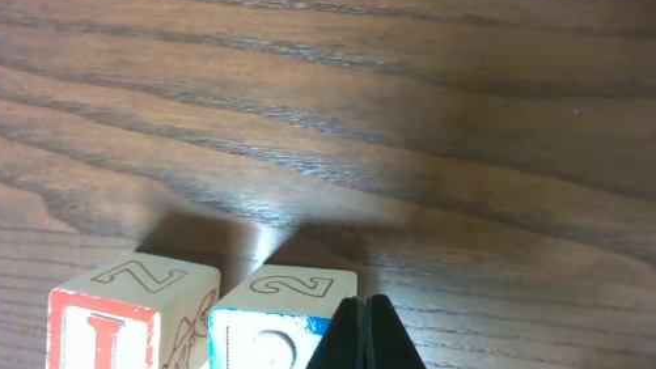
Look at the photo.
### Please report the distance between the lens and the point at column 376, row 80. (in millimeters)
~113 mm

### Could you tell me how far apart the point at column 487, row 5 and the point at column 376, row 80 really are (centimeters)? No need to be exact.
~3 cm

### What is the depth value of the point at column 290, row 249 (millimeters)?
~125 mm

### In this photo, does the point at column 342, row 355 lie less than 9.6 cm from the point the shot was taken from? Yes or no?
yes

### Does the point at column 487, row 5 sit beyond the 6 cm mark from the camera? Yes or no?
yes

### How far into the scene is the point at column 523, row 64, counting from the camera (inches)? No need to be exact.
~4 in

